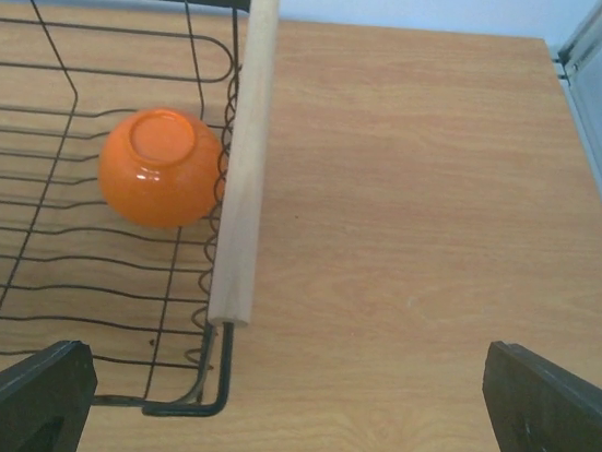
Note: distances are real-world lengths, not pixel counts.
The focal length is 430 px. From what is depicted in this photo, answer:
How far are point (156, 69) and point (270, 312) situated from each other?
0.317m

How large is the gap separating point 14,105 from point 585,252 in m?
0.615

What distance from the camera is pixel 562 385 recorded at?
0.239ft

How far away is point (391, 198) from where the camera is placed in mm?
441

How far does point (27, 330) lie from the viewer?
0.352m

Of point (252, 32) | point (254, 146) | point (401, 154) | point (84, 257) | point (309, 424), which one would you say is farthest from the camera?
point (401, 154)

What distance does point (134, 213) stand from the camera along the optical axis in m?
0.360

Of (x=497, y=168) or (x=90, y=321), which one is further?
(x=497, y=168)

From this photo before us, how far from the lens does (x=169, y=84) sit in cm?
48.3

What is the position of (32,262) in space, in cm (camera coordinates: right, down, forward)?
(-24.3, 3.3, 37.8)

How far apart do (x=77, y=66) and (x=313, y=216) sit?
0.331 metres

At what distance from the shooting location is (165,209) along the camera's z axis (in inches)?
14.05

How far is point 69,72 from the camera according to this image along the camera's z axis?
0.479 metres

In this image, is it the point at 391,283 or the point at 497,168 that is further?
the point at 497,168

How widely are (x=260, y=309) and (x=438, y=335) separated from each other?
0.158m

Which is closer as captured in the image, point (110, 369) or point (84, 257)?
point (110, 369)

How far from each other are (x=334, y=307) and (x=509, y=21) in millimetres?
449

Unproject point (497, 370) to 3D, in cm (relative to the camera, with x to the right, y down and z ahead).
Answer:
(4.1, 3.1, 9.2)

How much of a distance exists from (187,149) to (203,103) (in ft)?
0.387

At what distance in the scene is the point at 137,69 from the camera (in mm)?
489

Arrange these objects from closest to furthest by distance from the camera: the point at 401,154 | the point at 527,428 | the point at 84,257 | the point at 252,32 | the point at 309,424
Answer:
the point at 527,428, the point at 252,32, the point at 309,424, the point at 84,257, the point at 401,154

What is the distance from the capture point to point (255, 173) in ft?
0.684

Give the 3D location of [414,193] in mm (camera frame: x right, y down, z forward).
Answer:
(116, -33, 445)
